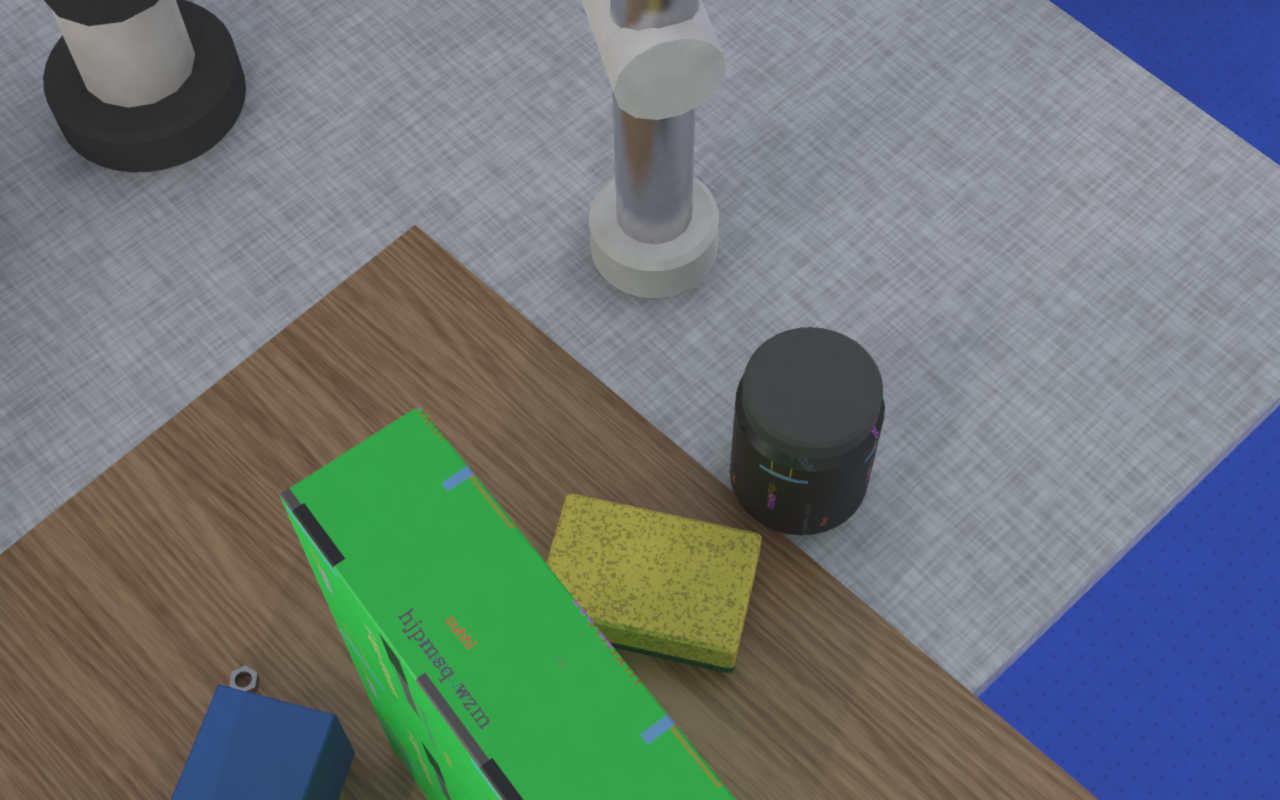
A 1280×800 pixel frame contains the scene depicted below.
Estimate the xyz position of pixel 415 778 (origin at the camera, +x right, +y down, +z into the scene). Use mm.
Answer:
(-107, 180, 793)

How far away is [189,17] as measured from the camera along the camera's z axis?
3.294 feet

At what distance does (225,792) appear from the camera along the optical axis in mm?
745

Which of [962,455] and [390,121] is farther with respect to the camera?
[390,121]

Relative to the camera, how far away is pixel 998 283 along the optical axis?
945 mm

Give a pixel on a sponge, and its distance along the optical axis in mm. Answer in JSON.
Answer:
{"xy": [657, 579], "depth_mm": 824}

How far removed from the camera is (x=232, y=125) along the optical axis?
1.001 m

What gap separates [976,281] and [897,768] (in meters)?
0.290

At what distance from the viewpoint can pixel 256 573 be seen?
86.0 centimetres

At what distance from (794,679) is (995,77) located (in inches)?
16.20

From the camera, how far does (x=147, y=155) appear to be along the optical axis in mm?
973

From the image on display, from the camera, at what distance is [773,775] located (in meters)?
0.805

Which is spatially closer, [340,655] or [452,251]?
[340,655]

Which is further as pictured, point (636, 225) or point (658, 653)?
point (636, 225)

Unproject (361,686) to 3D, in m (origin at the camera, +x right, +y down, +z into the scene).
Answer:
(-0.139, 0.143, 0.829)

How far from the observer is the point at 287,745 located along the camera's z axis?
75.5cm

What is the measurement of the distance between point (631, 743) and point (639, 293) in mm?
442

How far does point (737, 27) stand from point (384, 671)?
564mm

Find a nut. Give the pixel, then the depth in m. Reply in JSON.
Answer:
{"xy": [243, 673], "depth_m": 0.829}
